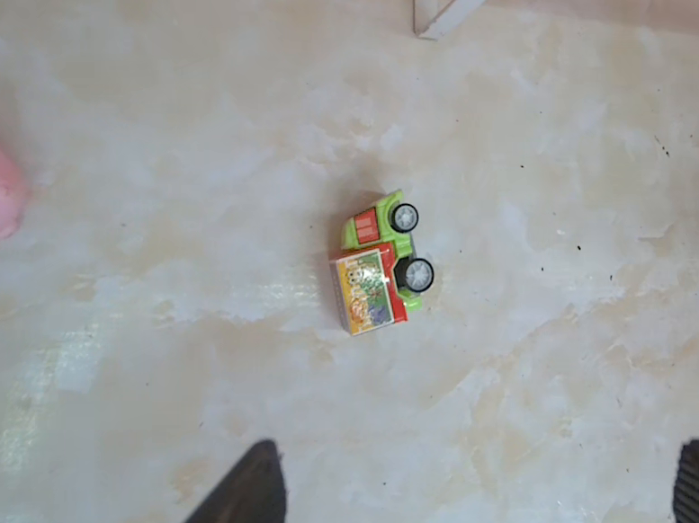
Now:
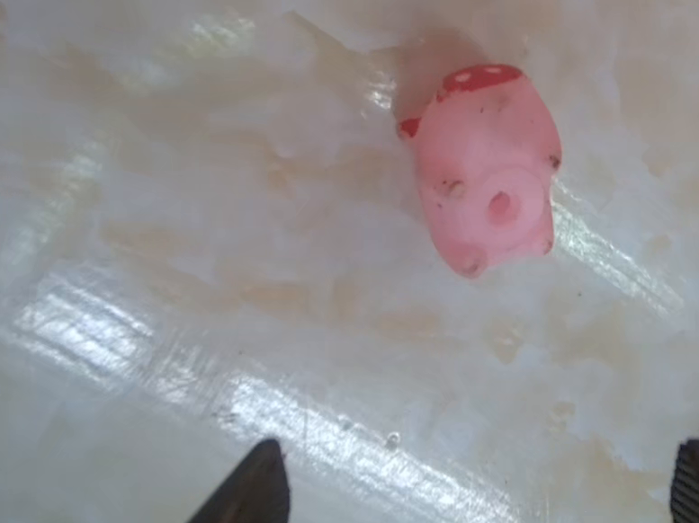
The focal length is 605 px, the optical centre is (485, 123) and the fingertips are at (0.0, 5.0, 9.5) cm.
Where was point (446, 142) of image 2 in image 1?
out of view
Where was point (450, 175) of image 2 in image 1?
out of view
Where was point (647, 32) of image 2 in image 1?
[64, 41]
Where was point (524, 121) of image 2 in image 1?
out of view
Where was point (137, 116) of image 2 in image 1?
out of view
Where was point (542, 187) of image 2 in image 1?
out of view
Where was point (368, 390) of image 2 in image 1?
out of view
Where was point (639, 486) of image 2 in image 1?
[268, 328]
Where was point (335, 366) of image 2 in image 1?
out of view
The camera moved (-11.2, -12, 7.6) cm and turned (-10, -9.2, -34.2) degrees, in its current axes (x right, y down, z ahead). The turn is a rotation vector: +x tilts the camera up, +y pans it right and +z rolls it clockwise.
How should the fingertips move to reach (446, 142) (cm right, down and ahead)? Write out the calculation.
In image 1: out of view, so can't triangulate
Estimated depth ≈ 12.2 cm
Right of the camera = (x − centre x) × depth / focal length = (446 − 485) × 12.2 / 605 = -0.8 cm
Down from the camera = (y − centre y) × depth / focal length = (142 − 123) × 12.2 / 605 = 0.4 cm
Offset = (right, down, depth) − fingertips = (-0.8, 0.4, 12.2) − (0.0, 5.0, 9.5) = (-0.8, -4.6, 2.7) cm
Would closing now pinch that exact spot? no
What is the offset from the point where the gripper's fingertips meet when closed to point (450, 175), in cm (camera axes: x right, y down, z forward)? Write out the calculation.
In image 1: out of view, so can't triangulate
Estimated depth ≈ 12.3 cm
Right of the camera = (x − centre x) × depth / focal length = (450 − 485) × 12.3 / 605 = -0.7 cm
Down from the camera = (y − centre y) × depth / focal length = (175 − 123) × 12.3 / 605 = 1.1 cm
Offset = (right, down, depth) − fingertips = (-0.7, 1.1, 12.3) − (0.0, 5.0, 9.5) = (-0.7, -3.9, 2.8) cm
Would closing now pinch that exact spot? no
